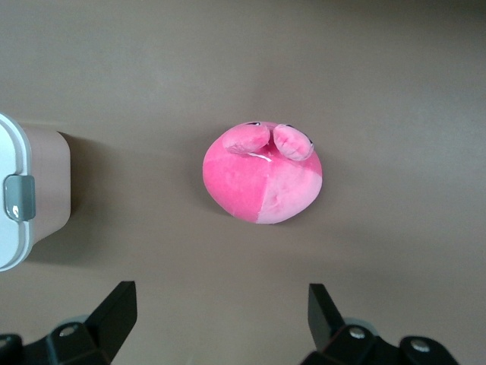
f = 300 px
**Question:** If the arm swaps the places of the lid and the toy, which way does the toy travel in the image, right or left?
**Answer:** left

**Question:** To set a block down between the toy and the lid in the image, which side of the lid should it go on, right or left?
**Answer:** right

